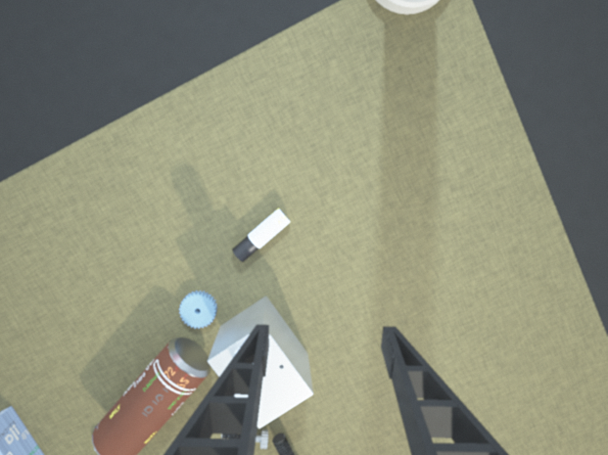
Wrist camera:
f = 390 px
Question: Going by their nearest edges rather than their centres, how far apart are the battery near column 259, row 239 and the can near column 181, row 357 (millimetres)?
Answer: 104 mm

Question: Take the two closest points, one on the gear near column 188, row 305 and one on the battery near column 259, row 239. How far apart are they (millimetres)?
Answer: 53 mm

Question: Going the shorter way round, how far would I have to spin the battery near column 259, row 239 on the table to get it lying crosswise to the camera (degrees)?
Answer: 41°

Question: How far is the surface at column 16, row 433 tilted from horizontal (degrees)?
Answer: 90°

